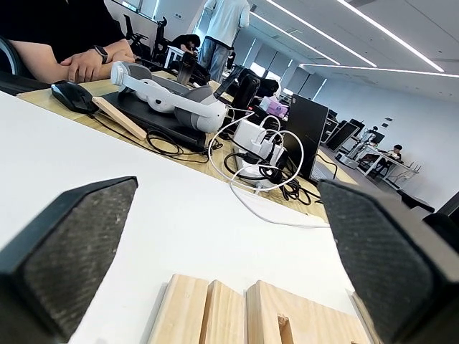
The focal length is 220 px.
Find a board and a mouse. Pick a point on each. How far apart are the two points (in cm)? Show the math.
Board: at (301, 319), depth ≈ 23.1 cm
Mouse: at (71, 94), depth ≈ 45.3 cm
Difference in the image plane ≈ 51.6 cm
Depth difference = 45.3 − 23.1 = 22.2 cm
Straight-line distance = √(difference in the image plane² + depth difference²) = √(51.6² + 22.2²) = 56.2 cm
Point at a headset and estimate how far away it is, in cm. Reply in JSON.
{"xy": [168, 93], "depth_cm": 52.9}
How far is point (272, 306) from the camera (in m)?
0.23
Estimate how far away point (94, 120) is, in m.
0.46
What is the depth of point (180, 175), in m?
0.42
